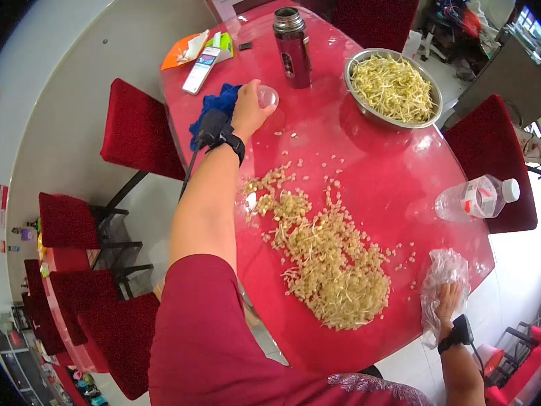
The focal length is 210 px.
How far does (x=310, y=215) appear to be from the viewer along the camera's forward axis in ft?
1.34

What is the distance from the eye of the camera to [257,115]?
0.38 meters

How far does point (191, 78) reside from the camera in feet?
1.72

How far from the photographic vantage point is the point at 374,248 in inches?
14.50

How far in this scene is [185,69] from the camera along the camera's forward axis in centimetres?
58.0

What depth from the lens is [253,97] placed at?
372 mm

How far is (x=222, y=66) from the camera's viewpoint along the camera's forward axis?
0.53m

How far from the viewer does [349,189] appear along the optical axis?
0.41 meters

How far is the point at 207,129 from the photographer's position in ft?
0.89

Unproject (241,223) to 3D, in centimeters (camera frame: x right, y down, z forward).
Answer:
(-6.4, 4.4, 45.0)

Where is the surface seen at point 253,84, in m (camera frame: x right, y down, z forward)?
(-0.036, -0.241, 0.375)

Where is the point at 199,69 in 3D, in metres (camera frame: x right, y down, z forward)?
(-0.220, -0.409, 0.512)
